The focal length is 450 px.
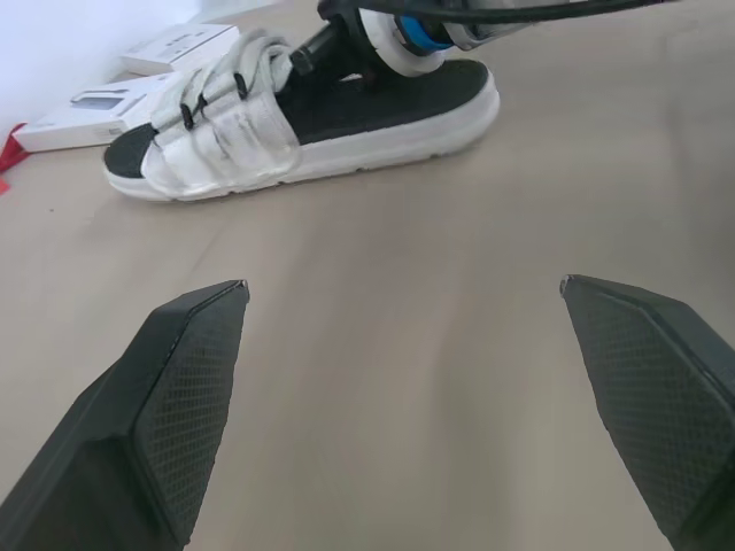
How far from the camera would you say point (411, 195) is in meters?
0.252

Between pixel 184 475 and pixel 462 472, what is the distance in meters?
0.097

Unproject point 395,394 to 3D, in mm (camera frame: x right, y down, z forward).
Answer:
(9, 44, 166)

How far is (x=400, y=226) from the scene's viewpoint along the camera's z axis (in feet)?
0.772

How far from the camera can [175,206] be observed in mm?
304

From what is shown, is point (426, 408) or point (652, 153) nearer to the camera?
point (426, 408)

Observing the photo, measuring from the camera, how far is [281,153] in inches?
10.32

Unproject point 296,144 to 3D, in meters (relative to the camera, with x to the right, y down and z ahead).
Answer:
(-0.042, -0.074, 0.259)

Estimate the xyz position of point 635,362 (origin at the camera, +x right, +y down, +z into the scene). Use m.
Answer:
(0.044, 0.015, 0.075)

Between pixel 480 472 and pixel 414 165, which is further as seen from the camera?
pixel 414 165

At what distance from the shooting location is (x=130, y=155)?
31.0 cm

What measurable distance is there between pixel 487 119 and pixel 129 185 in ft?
0.751

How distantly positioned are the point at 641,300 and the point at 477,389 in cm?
9.3

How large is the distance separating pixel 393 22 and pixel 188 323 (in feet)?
0.708

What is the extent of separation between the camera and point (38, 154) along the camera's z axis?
474 millimetres

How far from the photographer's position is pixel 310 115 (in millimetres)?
273

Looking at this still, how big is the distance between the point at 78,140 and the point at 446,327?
40.9 cm

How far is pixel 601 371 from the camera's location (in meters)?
0.088

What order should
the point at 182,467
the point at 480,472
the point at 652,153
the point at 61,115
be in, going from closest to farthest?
the point at 182,467 → the point at 480,472 → the point at 652,153 → the point at 61,115

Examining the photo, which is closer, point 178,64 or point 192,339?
point 192,339

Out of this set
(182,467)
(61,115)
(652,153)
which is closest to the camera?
(182,467)

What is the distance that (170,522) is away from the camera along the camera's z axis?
63 mm

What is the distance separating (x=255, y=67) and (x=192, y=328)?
223 mm
